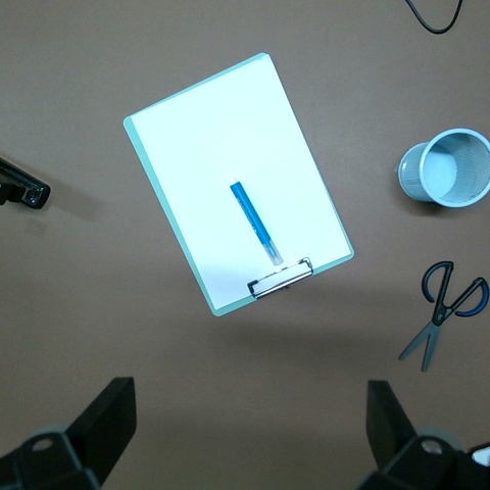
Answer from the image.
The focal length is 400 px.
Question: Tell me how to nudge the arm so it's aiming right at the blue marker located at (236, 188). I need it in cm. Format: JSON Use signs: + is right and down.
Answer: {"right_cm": -5, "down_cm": -10}

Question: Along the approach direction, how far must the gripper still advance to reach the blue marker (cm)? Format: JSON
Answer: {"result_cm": 40}

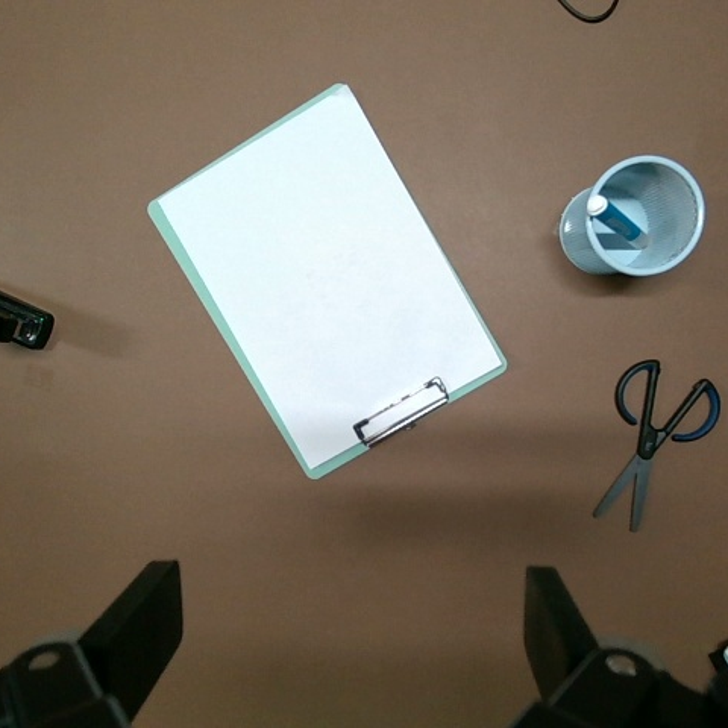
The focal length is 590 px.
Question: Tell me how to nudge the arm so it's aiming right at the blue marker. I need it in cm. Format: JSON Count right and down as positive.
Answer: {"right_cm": 16, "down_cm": -14}

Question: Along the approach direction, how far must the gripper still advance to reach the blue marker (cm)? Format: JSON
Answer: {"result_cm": 28}

